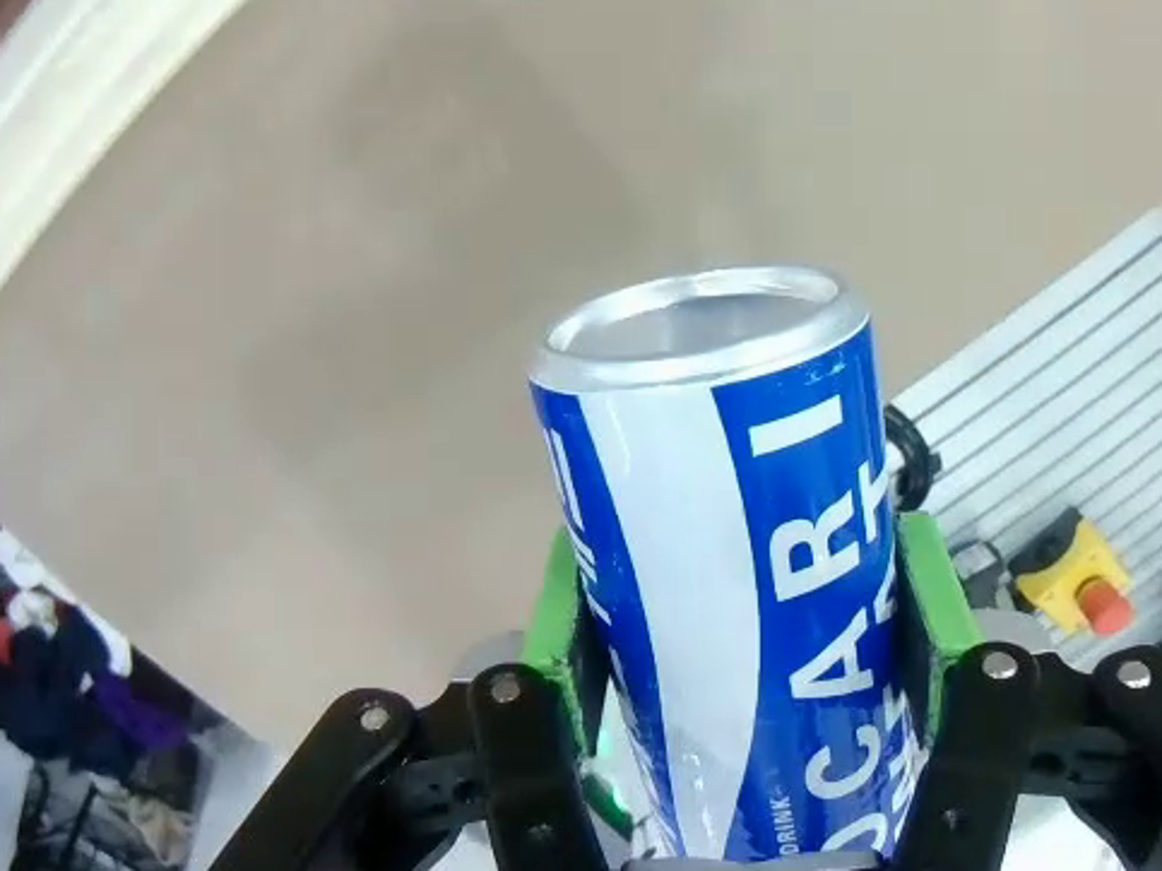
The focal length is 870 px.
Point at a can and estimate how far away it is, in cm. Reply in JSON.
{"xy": [722, 443], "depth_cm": 10.4}
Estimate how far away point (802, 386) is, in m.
0.105
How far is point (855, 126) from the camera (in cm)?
39.5
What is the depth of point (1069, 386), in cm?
65.0
